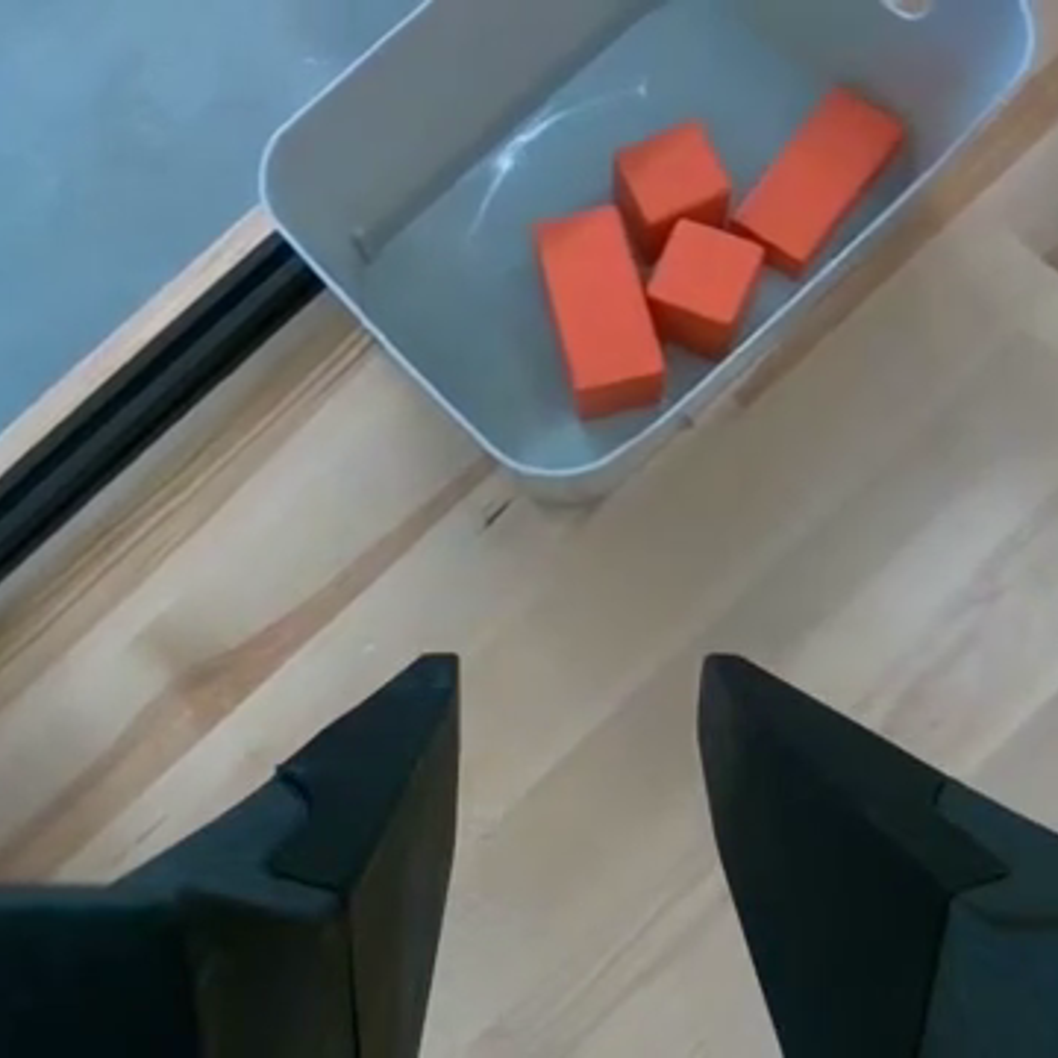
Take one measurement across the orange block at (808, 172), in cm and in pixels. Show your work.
True size ≈ 2.9 cm
Endpoints: (783, 153), (851, 205)
Size in the image = sqrt((851 - 783)^2 + (205 - 153)^2) = 86 px
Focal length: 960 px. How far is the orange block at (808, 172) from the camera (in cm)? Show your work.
Distance from the camera = focal length * true size / size in the image = 960 * 2.9 / 86 = 32.4 cm
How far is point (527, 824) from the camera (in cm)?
30.6
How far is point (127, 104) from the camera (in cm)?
135.7
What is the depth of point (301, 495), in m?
0.334
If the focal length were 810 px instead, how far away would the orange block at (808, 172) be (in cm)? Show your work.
Distance from the camera = focal length * true size / size in the image = 810 * 2.9 / 86 = 27.3 cm
